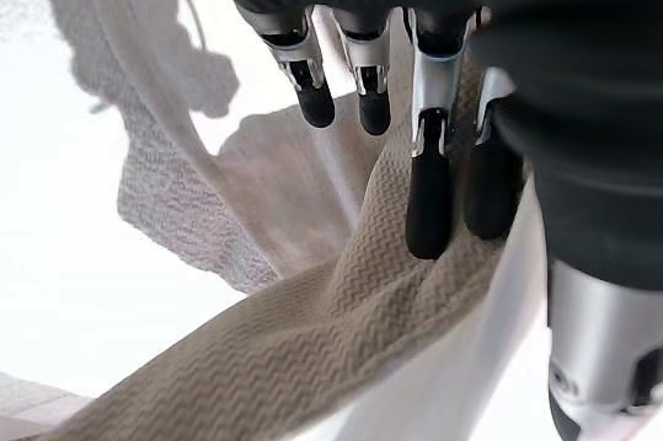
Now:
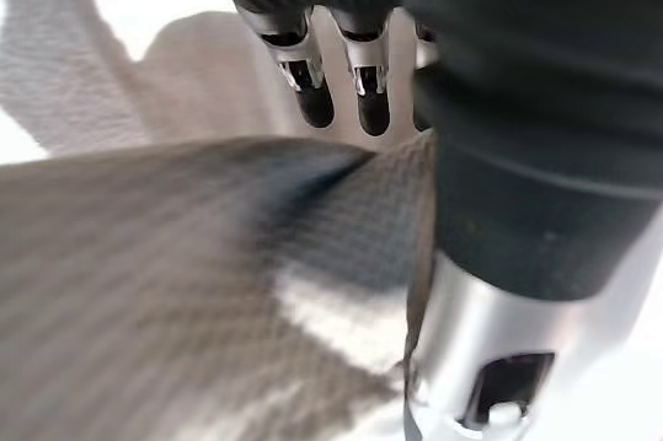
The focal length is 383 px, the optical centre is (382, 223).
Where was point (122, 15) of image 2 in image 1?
[201, 120]
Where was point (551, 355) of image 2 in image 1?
on the gripper
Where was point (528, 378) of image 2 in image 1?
on the gripper
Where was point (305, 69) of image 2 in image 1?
on the gripper
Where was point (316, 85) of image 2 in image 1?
on the gripper
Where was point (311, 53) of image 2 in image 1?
on the gripper
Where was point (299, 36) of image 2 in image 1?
on the gripper
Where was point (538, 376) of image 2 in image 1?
on the gripper
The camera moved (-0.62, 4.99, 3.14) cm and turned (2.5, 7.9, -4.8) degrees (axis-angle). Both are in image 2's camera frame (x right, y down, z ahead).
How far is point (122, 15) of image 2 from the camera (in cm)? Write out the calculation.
Same point in image 1: (201, 120)
Lens distortion: small
With the camera's turn undone = (201, 120) rotated by (-2.5, -7.9, 4.8) degrees = (144, 112)
Parallax in y = 112 − 15 = 97 px
Pixels from centre = 112 − 223 = -111 px
Depth = (focal length × move down − pixels from centre × move ahead) ÷ parallax = (383 × 4.99 − (-111) × 3.14) ÷ 97 = (1911.17 − (-348.54)) ÷ 97 = 2259.71 ÷ 97 = 23.3 cm
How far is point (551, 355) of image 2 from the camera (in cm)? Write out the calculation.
Same point in image 1: it moves with the camera, so can't triangulate
Estimated depth ≈ 7.2 cm
